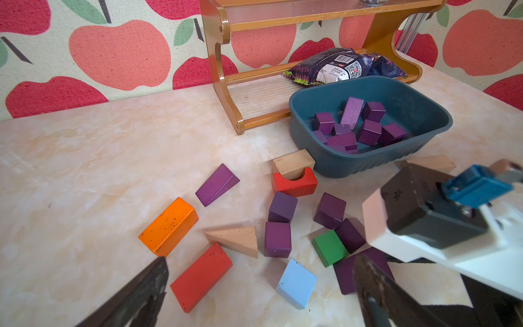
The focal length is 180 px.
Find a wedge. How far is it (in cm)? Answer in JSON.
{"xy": [216, 184], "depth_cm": 26.6}
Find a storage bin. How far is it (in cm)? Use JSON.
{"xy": [441, 114], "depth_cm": 29.8}
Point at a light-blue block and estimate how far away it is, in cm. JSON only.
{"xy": [296, 283], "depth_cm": 17.9}
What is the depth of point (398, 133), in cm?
31.5
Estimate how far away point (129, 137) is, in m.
0.35
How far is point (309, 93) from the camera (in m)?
0.33
